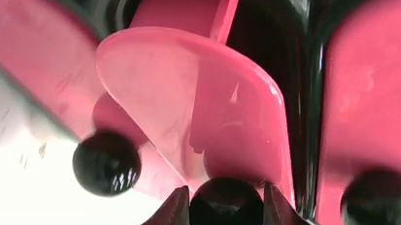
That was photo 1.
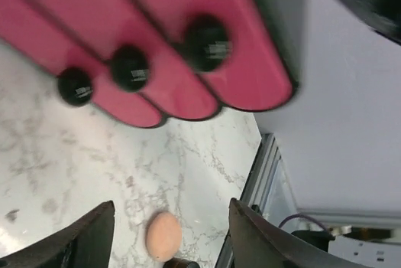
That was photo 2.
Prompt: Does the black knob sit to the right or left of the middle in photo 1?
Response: left

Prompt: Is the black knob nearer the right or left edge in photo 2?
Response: left

